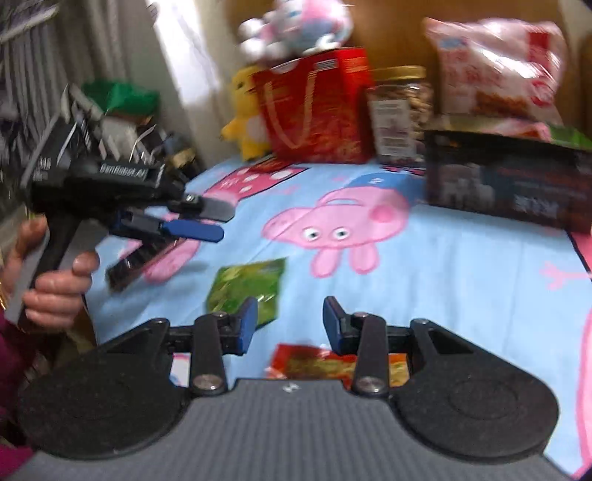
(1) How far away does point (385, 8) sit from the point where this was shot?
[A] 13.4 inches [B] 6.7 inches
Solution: [A]
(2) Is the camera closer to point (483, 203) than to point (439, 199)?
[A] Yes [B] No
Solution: [A]
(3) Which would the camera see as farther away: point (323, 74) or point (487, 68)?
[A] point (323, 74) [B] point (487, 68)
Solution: [A]
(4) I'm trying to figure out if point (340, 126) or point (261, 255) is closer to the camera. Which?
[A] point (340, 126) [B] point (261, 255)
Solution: [B]
